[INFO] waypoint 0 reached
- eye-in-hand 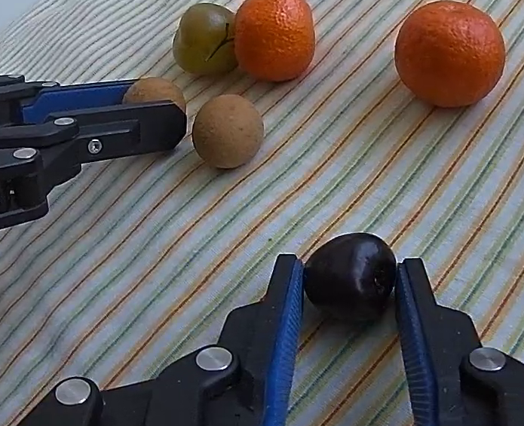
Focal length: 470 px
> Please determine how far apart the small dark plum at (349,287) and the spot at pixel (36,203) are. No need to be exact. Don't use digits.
nine centimetres
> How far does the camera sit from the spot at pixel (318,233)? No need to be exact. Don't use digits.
fourteen centimetres
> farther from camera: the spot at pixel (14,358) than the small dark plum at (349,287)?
yep
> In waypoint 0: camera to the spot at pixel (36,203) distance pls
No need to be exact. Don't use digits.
twelve centimetres
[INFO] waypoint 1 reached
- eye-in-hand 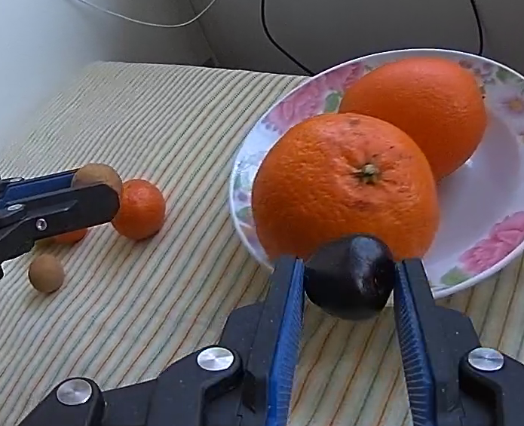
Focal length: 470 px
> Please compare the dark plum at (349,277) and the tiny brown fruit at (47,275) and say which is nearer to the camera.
the dark plum
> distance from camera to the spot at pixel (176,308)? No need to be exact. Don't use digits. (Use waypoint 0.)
fourteen centimetres
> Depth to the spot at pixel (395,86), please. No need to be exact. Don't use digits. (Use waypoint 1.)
twenty centimetres
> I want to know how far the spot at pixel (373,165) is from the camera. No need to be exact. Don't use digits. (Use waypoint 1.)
sixteen centimetres
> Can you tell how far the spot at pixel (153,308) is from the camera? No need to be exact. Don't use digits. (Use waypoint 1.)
twenty-six centimetres
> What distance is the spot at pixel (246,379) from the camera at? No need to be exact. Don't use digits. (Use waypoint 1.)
eight centimetres
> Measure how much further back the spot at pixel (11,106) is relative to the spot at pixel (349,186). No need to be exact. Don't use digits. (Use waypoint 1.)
thirty-three centimetres
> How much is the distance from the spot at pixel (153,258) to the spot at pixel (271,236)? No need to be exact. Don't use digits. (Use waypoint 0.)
four centimetres
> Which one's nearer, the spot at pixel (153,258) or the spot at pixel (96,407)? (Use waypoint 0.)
the spot at pixel (96,407)
